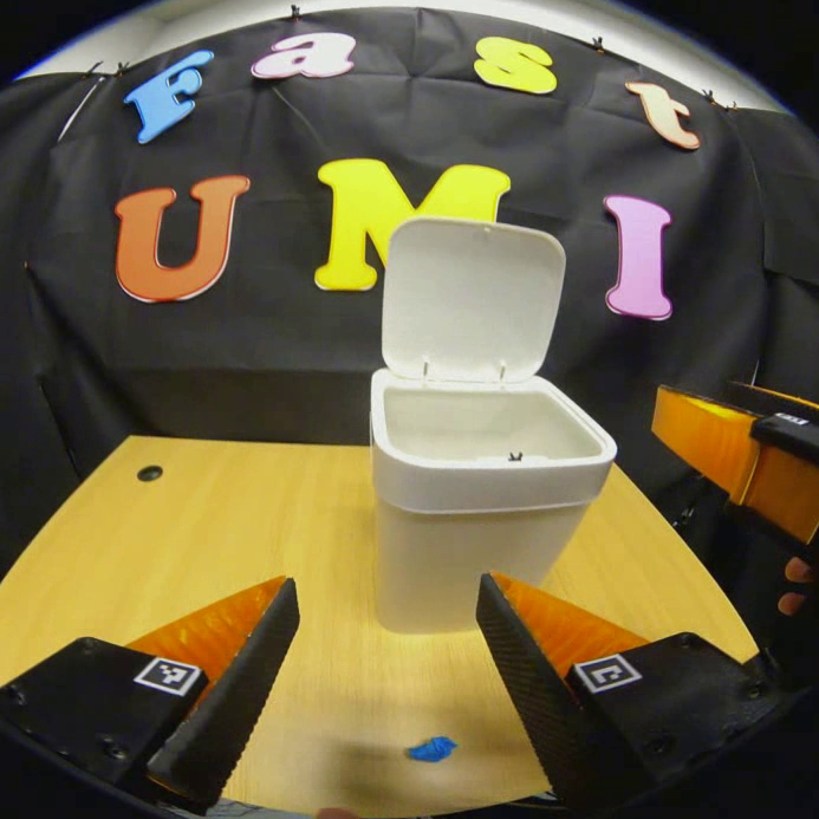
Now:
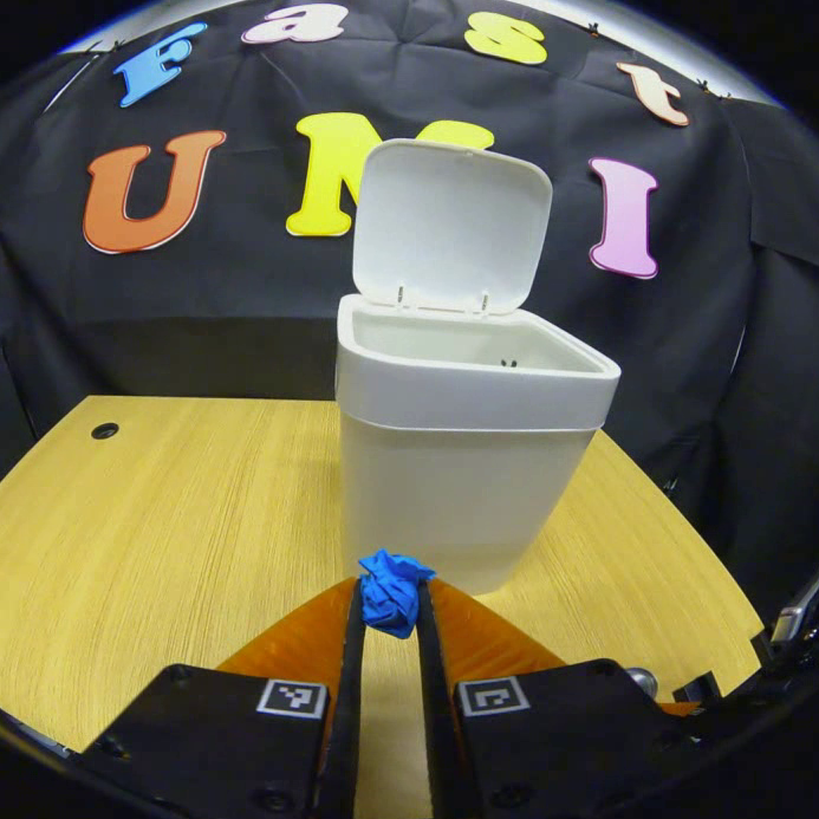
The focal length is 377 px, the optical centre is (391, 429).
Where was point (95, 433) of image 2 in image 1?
[140, 474]
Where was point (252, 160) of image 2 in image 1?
[277, 208]
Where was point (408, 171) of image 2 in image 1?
[431, 248]
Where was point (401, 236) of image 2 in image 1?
[425, 313]
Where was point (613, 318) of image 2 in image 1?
[629, 360]
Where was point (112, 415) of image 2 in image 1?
[156, 457]
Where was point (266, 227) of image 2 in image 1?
[295, 278]
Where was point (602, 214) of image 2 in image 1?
[617, 256]
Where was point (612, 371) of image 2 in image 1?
[610, 451]
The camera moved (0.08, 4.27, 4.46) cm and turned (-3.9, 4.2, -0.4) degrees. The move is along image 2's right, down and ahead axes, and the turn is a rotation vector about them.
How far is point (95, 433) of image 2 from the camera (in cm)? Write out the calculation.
Same point in image 1: (140, 474)
Lens distortion: too large to triangulate
Estimated depth ≈ 48.2 cm
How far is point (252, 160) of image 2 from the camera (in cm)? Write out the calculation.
Same point in image 1: (277, 208)
Lens distortion: too large to triangulate
Estimated depth ≈ 42.5 cm
